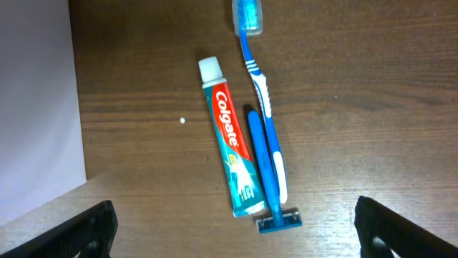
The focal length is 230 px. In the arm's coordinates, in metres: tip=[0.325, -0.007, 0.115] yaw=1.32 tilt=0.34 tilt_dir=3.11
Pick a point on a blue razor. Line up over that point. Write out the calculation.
Blue razor: pixel (282, 221)
Where the gripper would land: (236, 155)
Error right in the picture ≈ 0.043 m
Error up in the picture ≈ -0.063 m
Picture right, in the arm's axes = (cos(yaw), sin(yaw)) = (cos(1.32), sin(1.32)) = (0.248, 0.969)
Picture up, in the arm's axes = (-sin(yaw), cos(yaw)) = (-0.969, 0.248)
Move = error right · picture right + error up · picture up = 0.043 · (0.248, 0.969) + (-0.063) · (-0.969, 0.248) = (0.072, 0.026) m
Goal = tip + move = (0.325, -0.007) + (0.072, 0.026) = (0.397, 0.019) m
Distance to move = √(0.072² + 0.026²) = 0.077 m
Already lined up (within 0.02 m)? 0.077 ≥ 0.02, so no
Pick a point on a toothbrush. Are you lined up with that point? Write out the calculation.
Toothbrush: pixel (247, 13)
Where the gripper would land: (236, 155)
Error right in the picture ≈ 0.008 m
Error up in the picture ≈ 0.119 m
Picture right, in the arm's axes = (cos(yaw), sin(yaw)) = (cos(1.32), sin(1.32)) = (0.248, 0.969)
Picture up, in the arm's axes = (-sin(yaw), cos(yaw)) = (-0.969, 0.248)
Move = error right · picture right + error up · picture up = 0.008 · (0.248, 0.969) + 0.119 · (-0.969, 0.248) = (-0.113, 0.037) m
Goal = tip + move = (0.325, -0.007) + (-0.113, 0.037) = (0.212, 0.030) m
Distance to move = √((-0.113)² + 0.037²) = 0.119 m
Lined up (within 0.02 m)? 0.119 ≥ 0.02, so no
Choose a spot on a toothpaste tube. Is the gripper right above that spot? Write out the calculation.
Toothpaste tube: pixel (247, 194)
Where the gripper would land: (236, 155)
Error right in the picture ≈ 0.010 m
Error up in the picture ≈ -0.036 m
Picture right, in the arm's axes = (cos(yaw), sin(yaw)) = (cos(1.32), sin(1.32)) = (0.248, 0.969)
Picture up, in the arm's axes = (-sin(yaw), cos(yaw)) = (-0.969, 0.248)
Move = error right · picture right + error up · picture up = 0.010 · (0.248, 0.969) + (-0.036) · (-0.969, 0.248) = (0.037, 0.001) m
Goal = tip + move = (0.325, -0.007) + (0.037, 0.001) = (0.362, -0.006) m
Distance to move = √(0.037² + 0.001²) = 0.037 m
Lined up (within 0.02 m)? 0.037 ≥ 0.02, so no
